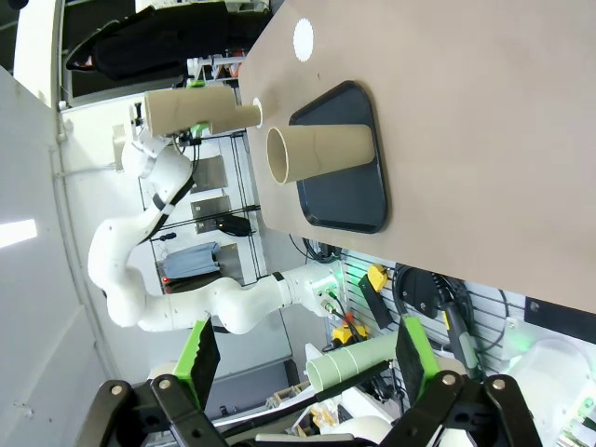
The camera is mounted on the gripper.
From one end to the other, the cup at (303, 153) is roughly 16.7 cm.
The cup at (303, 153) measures 7.0 cm across.
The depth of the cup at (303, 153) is 45.7 cm.
